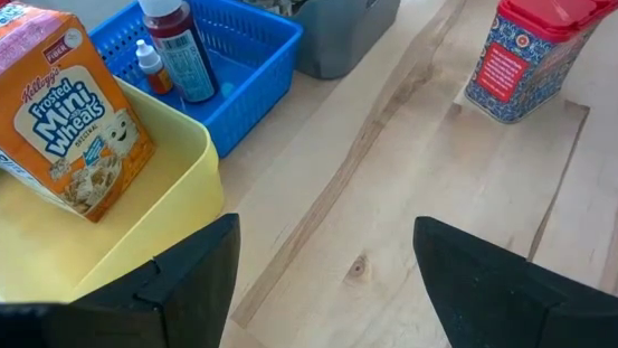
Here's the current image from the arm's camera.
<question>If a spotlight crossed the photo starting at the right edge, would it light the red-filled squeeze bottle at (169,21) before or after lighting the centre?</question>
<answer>After.</answer>
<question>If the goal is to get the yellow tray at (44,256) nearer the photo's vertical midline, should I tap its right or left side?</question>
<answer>Left.</answer>
